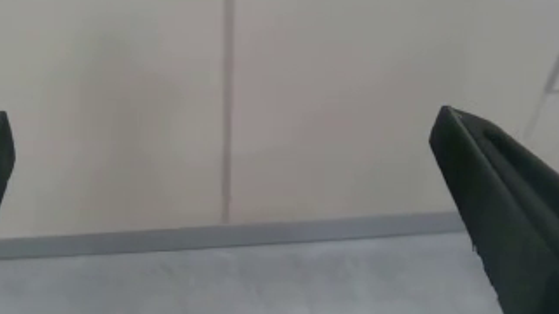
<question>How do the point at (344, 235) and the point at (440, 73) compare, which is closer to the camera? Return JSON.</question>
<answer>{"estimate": "point at (440, 73)"}</answer>
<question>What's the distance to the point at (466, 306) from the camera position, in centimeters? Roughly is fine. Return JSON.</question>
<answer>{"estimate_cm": 92}</answer>
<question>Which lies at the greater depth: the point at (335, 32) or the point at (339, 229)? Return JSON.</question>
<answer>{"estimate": "point at (339, 229)"}</answer>
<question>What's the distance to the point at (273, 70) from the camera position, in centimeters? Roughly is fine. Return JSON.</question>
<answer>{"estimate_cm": 68}</answer>
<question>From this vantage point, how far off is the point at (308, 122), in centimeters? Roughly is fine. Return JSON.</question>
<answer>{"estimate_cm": 75}</answer>
